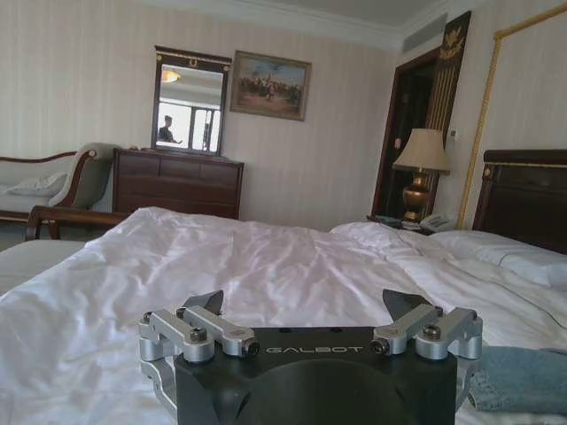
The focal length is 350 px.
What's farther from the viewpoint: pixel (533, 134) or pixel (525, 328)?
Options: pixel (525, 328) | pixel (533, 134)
pixel (533, 134)
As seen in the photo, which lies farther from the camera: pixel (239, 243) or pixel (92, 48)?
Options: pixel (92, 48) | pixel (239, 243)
pixel (92, 48)
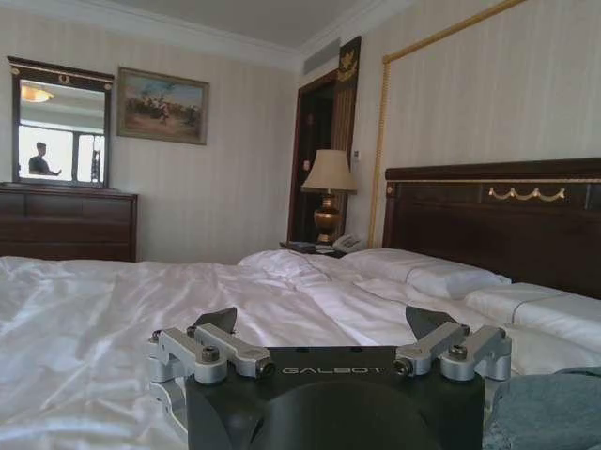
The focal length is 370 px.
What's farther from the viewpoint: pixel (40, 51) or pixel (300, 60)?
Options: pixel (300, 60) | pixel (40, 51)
pixel (300, 60)
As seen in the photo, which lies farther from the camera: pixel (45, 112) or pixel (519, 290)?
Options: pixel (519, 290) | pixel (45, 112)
pixel (45, 112)
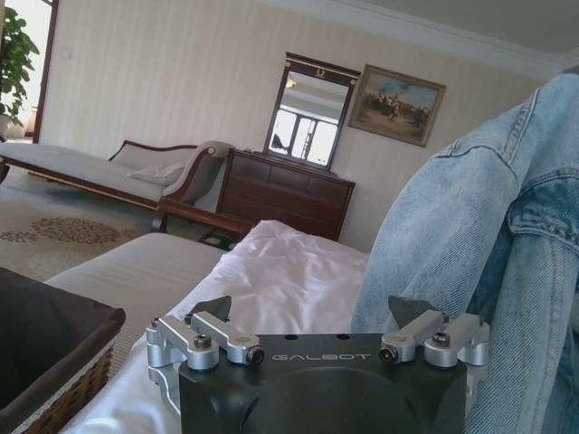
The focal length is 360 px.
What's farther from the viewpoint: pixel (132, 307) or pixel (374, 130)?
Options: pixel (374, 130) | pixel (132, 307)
pixel (374, 130)
